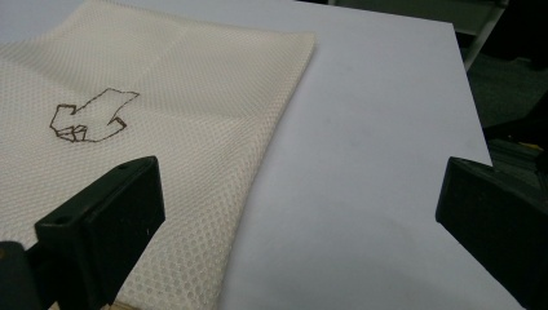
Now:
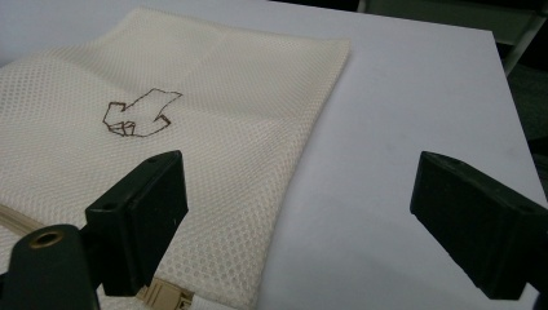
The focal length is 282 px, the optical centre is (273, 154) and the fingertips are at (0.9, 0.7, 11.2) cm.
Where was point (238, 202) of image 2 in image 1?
[196, 209]
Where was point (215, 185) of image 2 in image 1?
[172, 192]
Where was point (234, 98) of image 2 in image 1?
[195, 97]
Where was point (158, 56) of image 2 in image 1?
[113, 52]
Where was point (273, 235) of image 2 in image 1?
[233, 242]
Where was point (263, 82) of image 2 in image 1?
[225, 79]
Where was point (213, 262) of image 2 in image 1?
[168, 277]
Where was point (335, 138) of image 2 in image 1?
[298, 137]
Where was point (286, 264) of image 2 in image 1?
[248, 272]
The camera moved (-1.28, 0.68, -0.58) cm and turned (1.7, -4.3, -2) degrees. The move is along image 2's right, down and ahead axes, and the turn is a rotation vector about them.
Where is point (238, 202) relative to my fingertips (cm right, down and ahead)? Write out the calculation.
Match in image 1: (196, 209)
Lens distortion: small
Corrected for the turn = (196, 209) rotated by (-1.7, 4.3, 2) degrees = (216, 214)
Disparity in x = 216 − 238 = -22 px
Pixels from centre = 216 − 273 = -57 px
Depth = (focal length × move right − pixels from centre × move ahead) / disparity = (282 × (-1.28) − (-57) × (-0.58)) / (-22) = (-360.96 − 33.06) / (-22) = -394.02 / (-22) = 17.9 cm
Right of the camera = (x − centre x) × depth / focal length = (238 − 273) × 17.9 / 282 = -2.2 cm
Down from the camera = (y − centre y) × depth / focal length = (202 − 154) × 17.9 / 282 = 3.0 cm
From the fingertips = (right, down, depth) − fingertips = (-2.2, 3.0, 17.9) − (0.9, 0.7, 11.2) = (-3.1, 2.3, 6.7) cm
Would the fingertips close on that exact spot? no
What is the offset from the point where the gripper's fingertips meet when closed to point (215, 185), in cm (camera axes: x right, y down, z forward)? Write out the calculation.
Match in image 1: (172, 192)
Lens distortion: small
Corrected for the turn = (172, 192) rotated by (-1.7, 4.3, 2) degrees = (194, 196)
Disparity in x = 194 − 215 = -21 px
Pixels from centre = 194 − 273 = -79 px
Depth = (focal length × move right − pixels from centre × move ahead) / disparity = (282 × (-1.28) − (-79) × (-0.58)) / (-21) = (-360.96 − 45.82) / (-21) = -406.78 / (-21) = 19.4 cm
Right of the camera = (x − centre x) × depth / focal length = (215 − 273) × 19.4 / 282 = -4.0 cm
Down from the camera = (y − centre y) × depth / focal length = (185 − 154) × 19.4 / 282 = 2.1 cm
From the fingertips = (right, down, depth) − fingertips = (-4.0, 2.1, 19.4) − (0.9, 0.7, 11.2) = (-4.9, 1.4, 8.2) cm
Would the fingertips close on that exact spot? no
